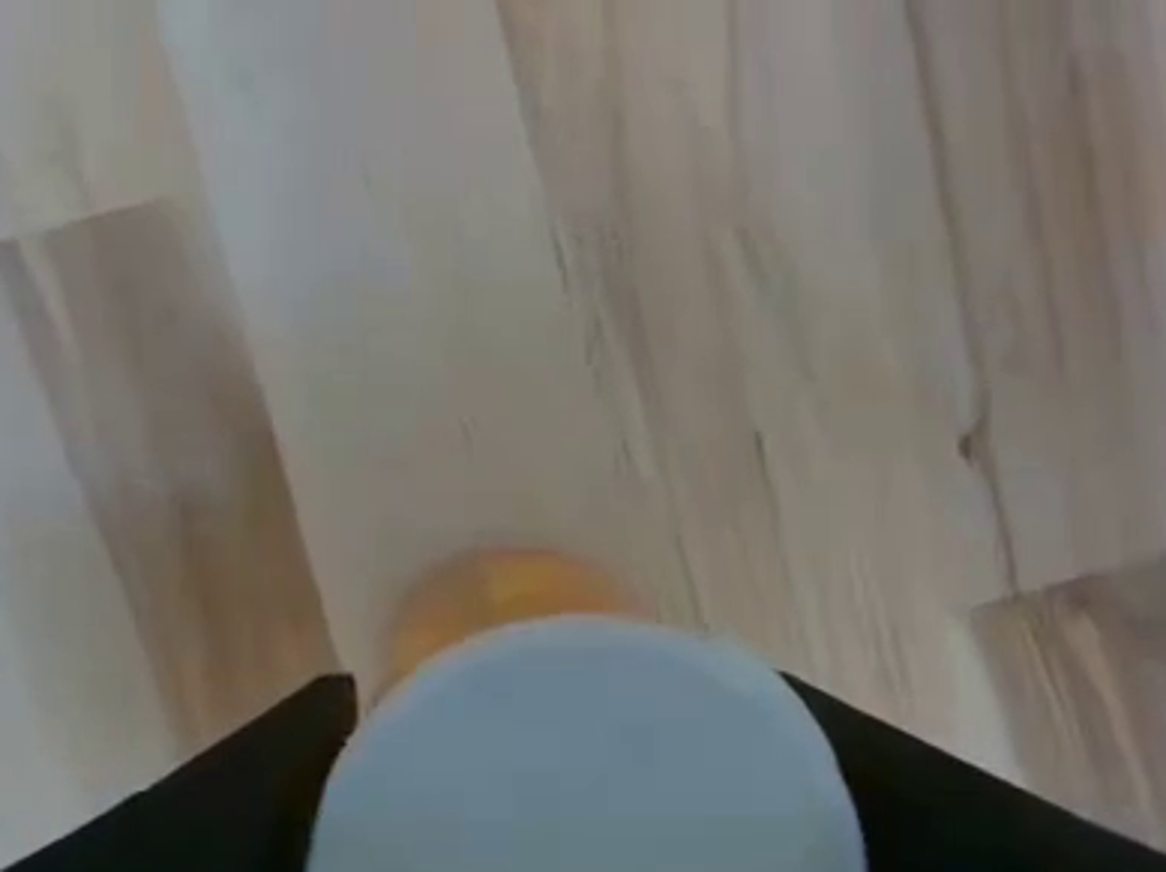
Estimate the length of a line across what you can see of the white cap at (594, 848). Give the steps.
Physical span: about 4.2 cm
Opposite edges: (313, 848), (861, 848)
Span in the image = 861 - 313 = 548 px
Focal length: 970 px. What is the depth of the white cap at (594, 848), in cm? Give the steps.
Depth = focal length * physical span / span in the image = 970 * 4.2 / 548 = 7.4 cm
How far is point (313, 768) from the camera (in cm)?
8.5
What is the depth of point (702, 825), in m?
0.07
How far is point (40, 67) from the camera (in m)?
0.13
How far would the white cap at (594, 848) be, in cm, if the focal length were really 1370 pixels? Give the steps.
Depth = focal length * physical span / span in the image = 1370 * 4.2 / 548 = 10.5 cm
